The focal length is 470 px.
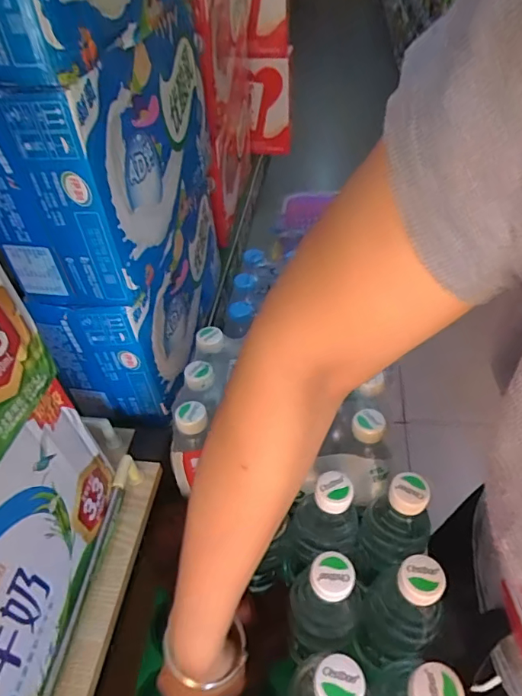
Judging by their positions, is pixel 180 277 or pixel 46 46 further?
pixel 180 277

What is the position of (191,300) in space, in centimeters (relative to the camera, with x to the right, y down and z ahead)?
(-9.4, -6.3, 64.3)

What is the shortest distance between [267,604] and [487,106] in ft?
1.510

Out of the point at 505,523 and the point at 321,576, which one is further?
the point at 321,576

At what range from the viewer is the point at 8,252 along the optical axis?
1.448ft

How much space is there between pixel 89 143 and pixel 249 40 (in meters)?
0.827

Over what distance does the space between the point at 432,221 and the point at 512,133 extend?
0.127 ft

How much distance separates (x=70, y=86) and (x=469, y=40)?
0.282 meters

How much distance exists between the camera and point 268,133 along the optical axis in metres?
1.176

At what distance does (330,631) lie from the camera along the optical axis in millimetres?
411

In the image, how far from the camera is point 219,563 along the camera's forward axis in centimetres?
29.9

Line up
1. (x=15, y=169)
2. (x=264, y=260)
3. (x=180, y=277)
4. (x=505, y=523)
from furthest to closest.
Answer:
1. (x=264, y=260)
2. (x=180, y=277)
3. (x=15, y=169)
4. (x=505, y=523)

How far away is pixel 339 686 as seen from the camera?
293mm

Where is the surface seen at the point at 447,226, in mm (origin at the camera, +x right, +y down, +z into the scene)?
(72, -47, 184)

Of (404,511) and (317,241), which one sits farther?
(404,511)

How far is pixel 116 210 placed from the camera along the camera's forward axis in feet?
1.360

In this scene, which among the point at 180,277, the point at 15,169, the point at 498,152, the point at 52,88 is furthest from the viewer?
the point at 180,277

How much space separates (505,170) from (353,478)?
37.7 centimetres

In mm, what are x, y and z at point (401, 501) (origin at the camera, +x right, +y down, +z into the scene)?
(117, 128, 384)

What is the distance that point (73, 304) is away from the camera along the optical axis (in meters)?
0.470

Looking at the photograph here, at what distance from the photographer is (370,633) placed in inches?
15.80

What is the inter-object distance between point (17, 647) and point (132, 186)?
38.1cm

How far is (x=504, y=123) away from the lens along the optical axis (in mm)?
158
